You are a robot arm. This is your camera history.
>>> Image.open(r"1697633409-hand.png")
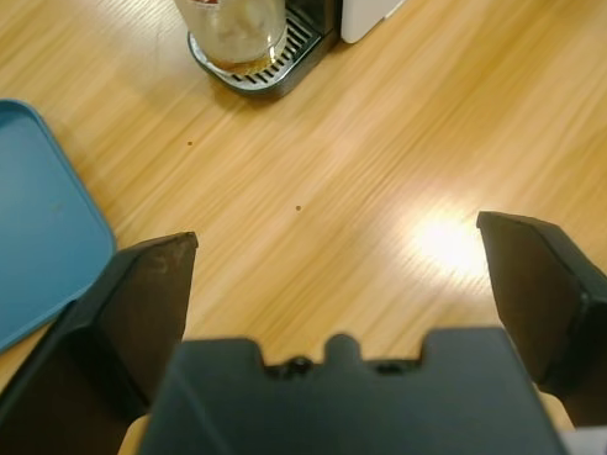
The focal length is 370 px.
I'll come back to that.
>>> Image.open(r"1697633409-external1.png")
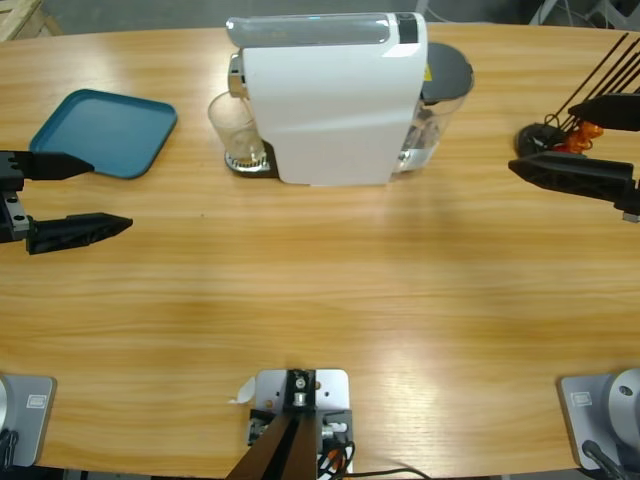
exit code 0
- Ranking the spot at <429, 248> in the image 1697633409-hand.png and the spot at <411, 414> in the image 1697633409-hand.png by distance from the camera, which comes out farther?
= spot at <429, 248> in the image 1697633409-hand.png
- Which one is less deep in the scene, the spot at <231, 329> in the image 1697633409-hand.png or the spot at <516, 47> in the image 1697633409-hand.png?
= spot at <231, 329> in the image 1697633409-hand.png
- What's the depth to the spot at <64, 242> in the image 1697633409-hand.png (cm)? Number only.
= 28.0
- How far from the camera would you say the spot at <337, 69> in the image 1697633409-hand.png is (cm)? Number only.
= 30.8
